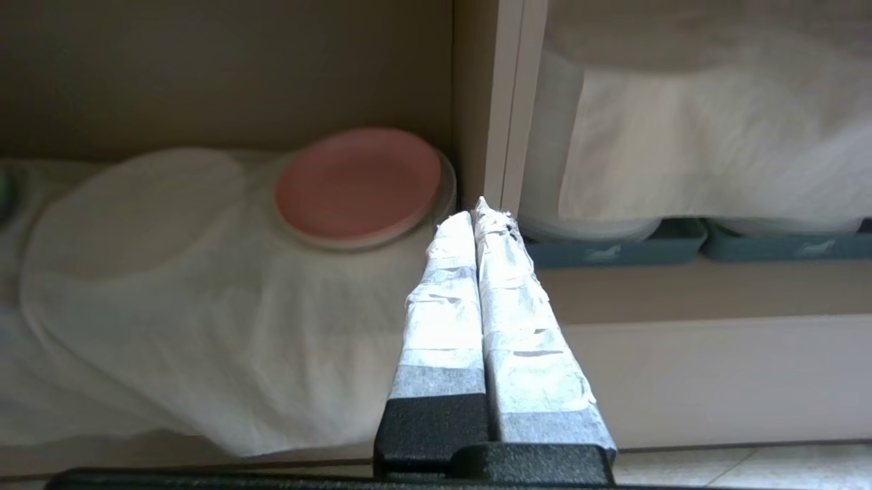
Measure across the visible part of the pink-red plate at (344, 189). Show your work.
Actual size ~ 18.6 cm
Edge pixels: (275, 198), (439, 178)
Size in pixels = sqrt((439 - 275)**2 + (198 - 178)**2) = 165 px
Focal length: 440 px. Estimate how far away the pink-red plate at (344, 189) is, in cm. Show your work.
Depth = focal length * actual size / size in pixels = 440 * 18.6 / 165 = 49.6 cm
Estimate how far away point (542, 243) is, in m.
0.51
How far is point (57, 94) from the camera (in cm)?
60.6
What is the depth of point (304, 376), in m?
0.48
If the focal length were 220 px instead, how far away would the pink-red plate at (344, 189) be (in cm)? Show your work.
Depth = focal length * actual size / size in pixels = 220 * 18.6 / 165 = 24.8 cm
